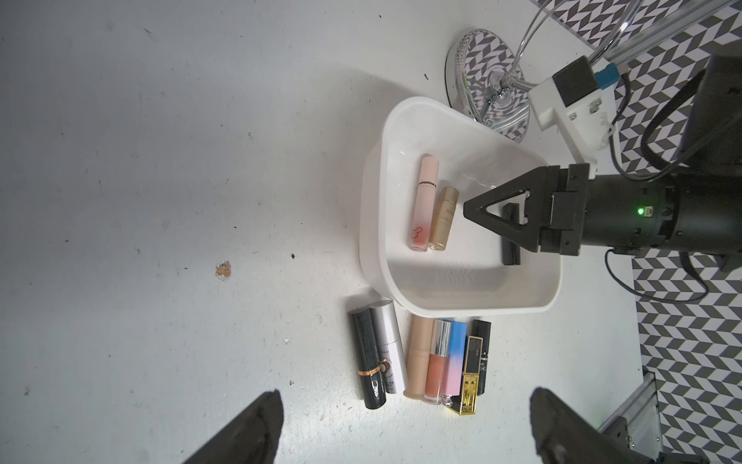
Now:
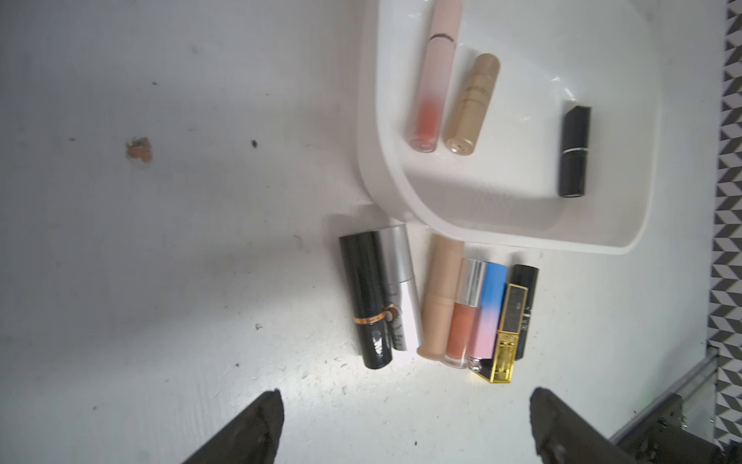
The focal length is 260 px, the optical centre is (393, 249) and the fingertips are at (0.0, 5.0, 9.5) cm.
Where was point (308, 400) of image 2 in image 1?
[324, 438]
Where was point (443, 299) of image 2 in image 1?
[421, 352]
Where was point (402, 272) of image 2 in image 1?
[392, 335]
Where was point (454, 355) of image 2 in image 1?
[431, 394]
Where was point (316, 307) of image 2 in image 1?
[331, 365]
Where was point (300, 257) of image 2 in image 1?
[320, 329]
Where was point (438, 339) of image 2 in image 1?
[419, 383]
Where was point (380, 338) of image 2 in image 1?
[377, 385]
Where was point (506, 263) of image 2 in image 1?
[466, 320]
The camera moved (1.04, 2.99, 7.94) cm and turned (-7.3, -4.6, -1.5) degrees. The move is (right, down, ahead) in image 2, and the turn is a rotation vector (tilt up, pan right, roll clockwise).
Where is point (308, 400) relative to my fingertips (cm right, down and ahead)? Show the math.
In image 1: (324, 438)
Lens distortion: small
With the camera's turn undone = (324, 438) rotated by (7.3, 4.6, 1.5) degrees = (346, 387)
Shift in x = 346 − 308 = 38 px
Pixels from centre = 346 − 393 = -47 px
Depth = (focal length × move right − pixels from centre × move ahead) / shift = (260 × 1.04 − (-47) × 7.94) / 38 = (270.4 − (-373.18)) / 38 = 643.58 / 38 = 16.9 cm
Right of the camera ≈ -5.6 cm
Down from the camera ≈ 9.2 cm
Offset = (right, down, depth) − fingertips = (-5.6, 9.2, 16.9) − (0.0, 5.0, 9.5) = (-5.6, 4.2, 7.4) cm
If I closed now, would that point be between the fingertips? no
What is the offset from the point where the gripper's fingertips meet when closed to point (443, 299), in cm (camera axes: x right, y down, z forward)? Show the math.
In image 1: (421, 352)
Lens distortion: small, but non-square pixels can throw off triangulation
Depth ≈ 19.1 cm
Right of the camera ≈ 3.6 cm
Down from the camera ≈ 3.4 cm
Offset = (right, down, depth) − fingertips = (3.6, 3.4, 19.1) − (0.0, 5.0, 9.5) = (3.6, -1.6, 9.6) cm
If I closed now, would that point be between the fingertips? no
